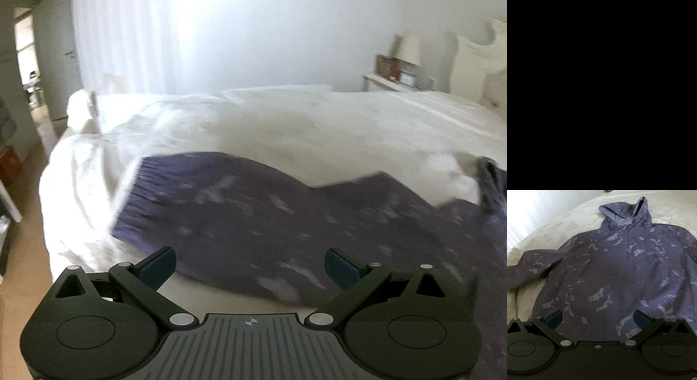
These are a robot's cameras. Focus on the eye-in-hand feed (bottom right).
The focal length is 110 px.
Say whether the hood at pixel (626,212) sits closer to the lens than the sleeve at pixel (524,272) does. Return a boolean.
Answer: false
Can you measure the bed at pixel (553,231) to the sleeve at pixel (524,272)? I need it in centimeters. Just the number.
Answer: 30.0
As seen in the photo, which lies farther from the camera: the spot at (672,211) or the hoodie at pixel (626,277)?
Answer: spot at (672,211)
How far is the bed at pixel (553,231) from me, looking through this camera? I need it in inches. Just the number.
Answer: 19.2
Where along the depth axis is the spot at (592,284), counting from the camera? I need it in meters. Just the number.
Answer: 0.238
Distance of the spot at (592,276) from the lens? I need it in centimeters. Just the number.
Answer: 25.1
